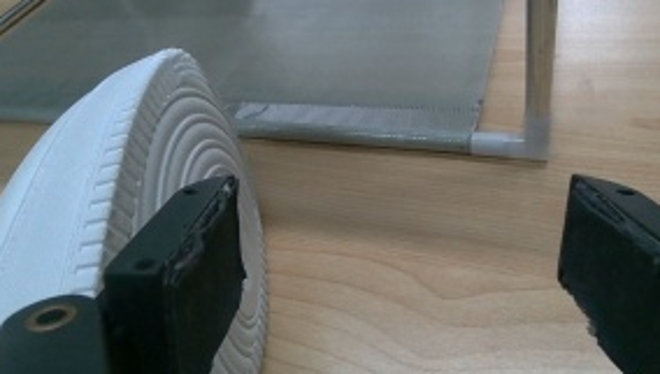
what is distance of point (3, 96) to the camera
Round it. 15 inches.
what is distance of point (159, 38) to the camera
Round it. 15 inches.
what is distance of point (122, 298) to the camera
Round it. 3 inches.
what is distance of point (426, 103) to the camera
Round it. 11 inches.
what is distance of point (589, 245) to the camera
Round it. 3 inches.
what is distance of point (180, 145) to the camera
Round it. 6 inches.
